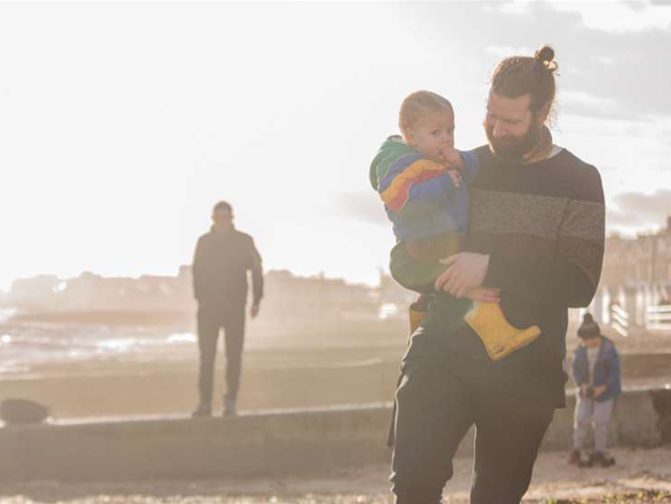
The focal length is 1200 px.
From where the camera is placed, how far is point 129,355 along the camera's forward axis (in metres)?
55.2

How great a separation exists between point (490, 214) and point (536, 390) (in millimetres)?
550

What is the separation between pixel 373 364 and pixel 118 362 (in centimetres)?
1648

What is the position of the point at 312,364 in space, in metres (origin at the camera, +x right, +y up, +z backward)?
(-0.78, -3.83, -41.04)

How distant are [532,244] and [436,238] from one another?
30cm

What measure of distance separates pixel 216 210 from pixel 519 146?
25.9 feet

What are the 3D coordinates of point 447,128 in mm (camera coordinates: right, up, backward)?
(338, 374, -3668)

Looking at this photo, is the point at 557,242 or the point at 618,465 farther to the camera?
the point at 618,465

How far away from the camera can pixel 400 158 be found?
364 centimetres

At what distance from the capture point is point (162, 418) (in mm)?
11843

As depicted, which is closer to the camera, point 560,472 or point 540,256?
point 540,256

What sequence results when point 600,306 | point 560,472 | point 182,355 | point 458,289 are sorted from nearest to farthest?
point 458,289
point 560,472
point 182,355
point 600,306

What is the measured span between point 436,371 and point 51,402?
79.7 feet

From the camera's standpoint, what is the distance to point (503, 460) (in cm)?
375

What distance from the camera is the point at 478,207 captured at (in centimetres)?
368

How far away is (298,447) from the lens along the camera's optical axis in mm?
11669

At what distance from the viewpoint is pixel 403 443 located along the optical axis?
3573 millimetres

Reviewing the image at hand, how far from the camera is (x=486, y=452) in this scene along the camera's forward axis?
148 inches

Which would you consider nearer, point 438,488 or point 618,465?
point 438,488

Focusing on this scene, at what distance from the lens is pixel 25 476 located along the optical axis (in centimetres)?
1144

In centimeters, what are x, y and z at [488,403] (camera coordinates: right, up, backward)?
(46, -46, -365)

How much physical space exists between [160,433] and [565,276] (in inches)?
330

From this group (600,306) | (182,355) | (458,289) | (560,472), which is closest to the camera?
(458,289)
